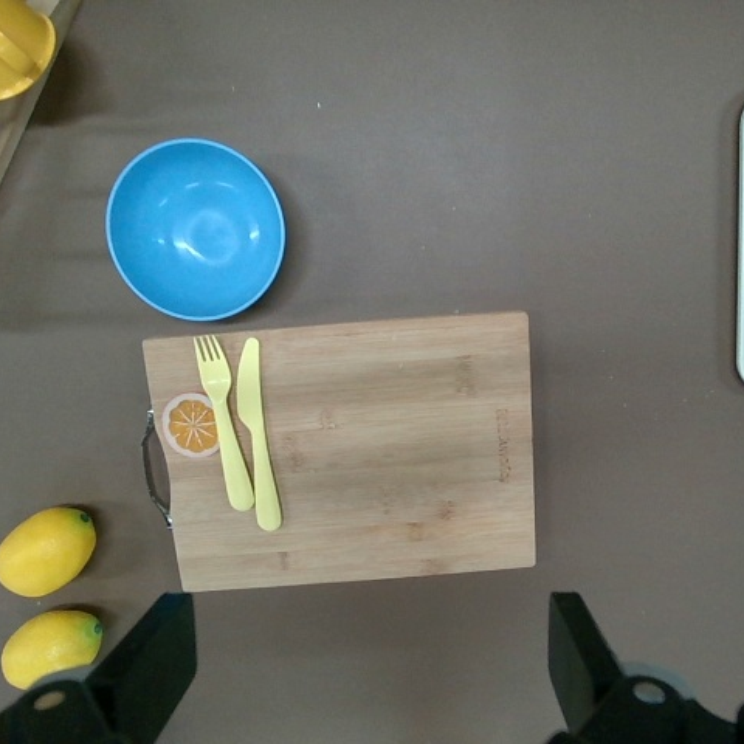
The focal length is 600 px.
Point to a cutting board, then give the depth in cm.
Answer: (360, 450), 52.9 centimetres
